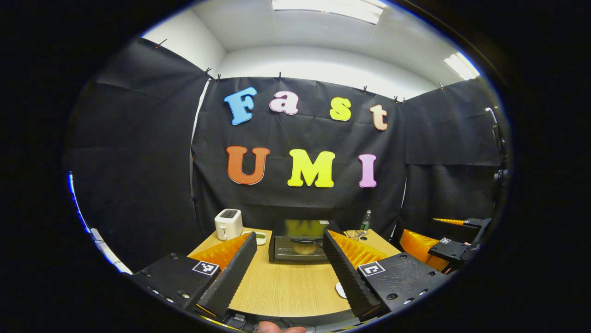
Of the two, the small dish located at 260,237 and the round bread-like food located at 304,249, the one nearest the camera is the round bread-like food.
Between the plastic bottle located at 365,220 and the round bread-like food located at 304,249, the distance is 49.9 cm.
The range from the camera to the white toaster located at 228,224 is 65.6 cm.
As far as I can tell, the plastic bottle located at 365,220 is 81.7 cm from the camera.
The depth of point 214,83 is 88.4 cm.
The distance from the camera to point 248,77 is 98.3 cm.
The distance between the lens and point 330,83 is 107.4 cm.
